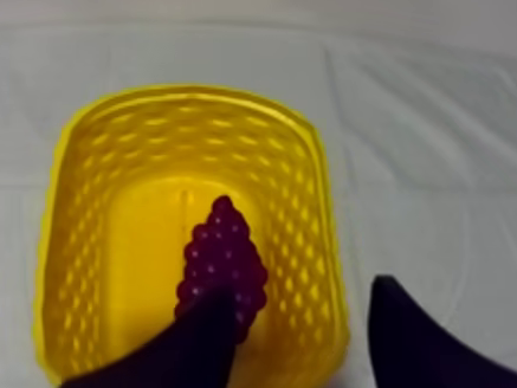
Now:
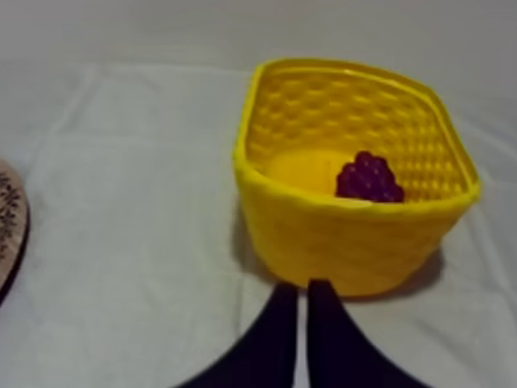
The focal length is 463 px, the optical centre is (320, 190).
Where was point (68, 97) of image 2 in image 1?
out of view
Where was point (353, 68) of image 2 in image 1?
[204, 89]
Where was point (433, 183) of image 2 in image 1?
[303, 270]
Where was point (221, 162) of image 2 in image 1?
hidden
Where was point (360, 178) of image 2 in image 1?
[209, 265]
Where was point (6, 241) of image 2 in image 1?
out of view
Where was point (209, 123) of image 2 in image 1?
[47, 132]
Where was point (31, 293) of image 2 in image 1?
out of view
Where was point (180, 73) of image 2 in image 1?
[19, 40]
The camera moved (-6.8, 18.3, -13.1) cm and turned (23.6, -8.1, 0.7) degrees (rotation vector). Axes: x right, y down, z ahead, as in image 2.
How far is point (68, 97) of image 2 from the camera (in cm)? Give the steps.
In image 1: out of view, so can't triangulate
Depth ≈ 51.8 cm
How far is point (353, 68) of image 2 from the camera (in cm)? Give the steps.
In image 1: (204, 89)
Lens distortion: too large to triangulate
Depth ≈ 44.7 cm
